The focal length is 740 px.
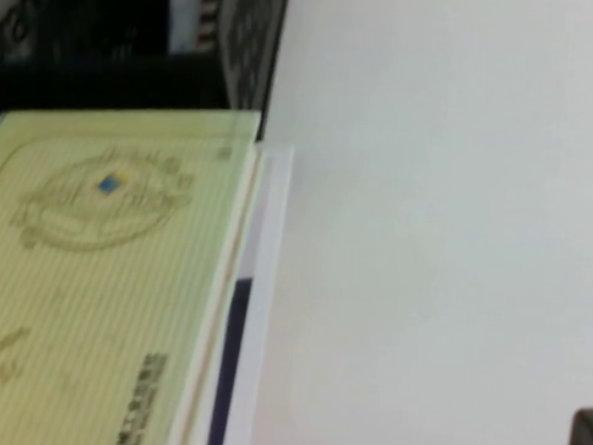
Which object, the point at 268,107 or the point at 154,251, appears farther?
the point at 268,107

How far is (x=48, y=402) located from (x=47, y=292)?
0.044m

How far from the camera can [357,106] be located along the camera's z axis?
439mm

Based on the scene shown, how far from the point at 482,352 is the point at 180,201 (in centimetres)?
14.5

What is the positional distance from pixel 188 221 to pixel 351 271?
109 mm

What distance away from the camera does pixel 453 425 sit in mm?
297

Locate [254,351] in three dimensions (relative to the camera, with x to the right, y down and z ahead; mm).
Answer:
(-16, 48, 275)

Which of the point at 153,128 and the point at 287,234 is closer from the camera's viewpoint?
the point at 153,128

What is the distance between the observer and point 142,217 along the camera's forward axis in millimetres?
277

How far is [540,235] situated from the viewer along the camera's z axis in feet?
1.178

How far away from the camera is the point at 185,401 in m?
0.221

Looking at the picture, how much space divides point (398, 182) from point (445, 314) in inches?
3.46

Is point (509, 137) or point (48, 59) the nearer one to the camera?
point (48, 59)

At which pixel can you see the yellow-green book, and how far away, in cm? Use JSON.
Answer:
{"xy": [72, 320], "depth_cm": 24.5}

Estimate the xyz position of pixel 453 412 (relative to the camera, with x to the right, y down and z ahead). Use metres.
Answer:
(0.065, 0.078, 0.301)

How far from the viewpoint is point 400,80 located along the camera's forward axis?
1.477 feet

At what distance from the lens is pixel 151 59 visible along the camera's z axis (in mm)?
327

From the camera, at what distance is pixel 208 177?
29.0cm
